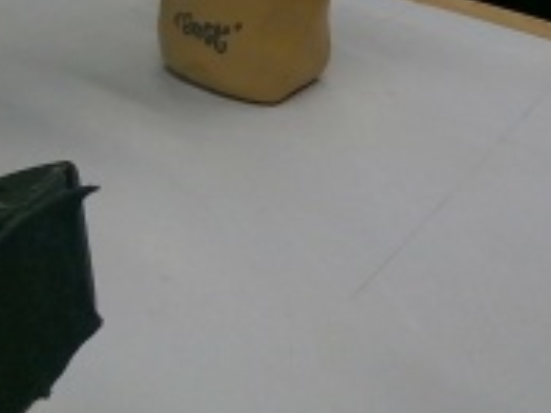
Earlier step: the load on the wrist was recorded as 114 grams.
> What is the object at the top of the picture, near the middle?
A tan container with dark writing
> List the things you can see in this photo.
Tan container, dark object, pale surface
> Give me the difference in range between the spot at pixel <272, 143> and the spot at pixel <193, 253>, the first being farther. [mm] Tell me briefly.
About 61 millimeters further away.
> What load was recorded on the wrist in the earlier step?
The recorded load was 114 grams.
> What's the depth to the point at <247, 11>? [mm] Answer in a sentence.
I'd say 299 millimeters.
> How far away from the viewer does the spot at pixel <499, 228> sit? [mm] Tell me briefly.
251 millimeters or so.
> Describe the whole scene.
A pale, mostly empty surface fills most of the view, with a faint thin line running across its right side. A tan container with dark writing stands at the top, partly cut off by the frame. A dark, rough-edged object comes in from the left edge.
